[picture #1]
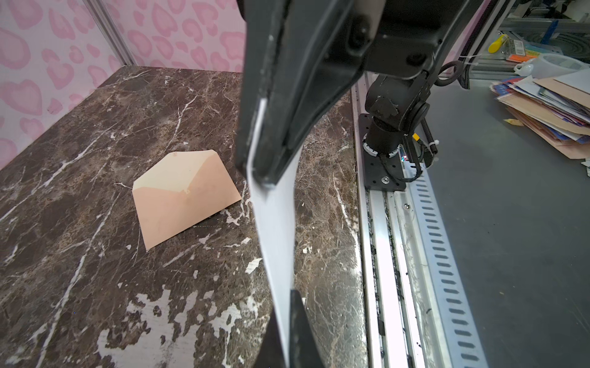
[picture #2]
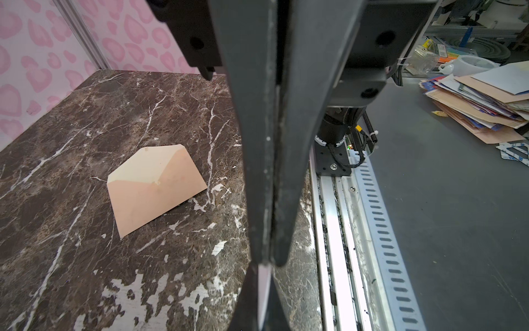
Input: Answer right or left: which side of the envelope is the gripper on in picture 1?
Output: right
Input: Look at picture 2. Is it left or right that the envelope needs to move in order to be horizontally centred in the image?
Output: right
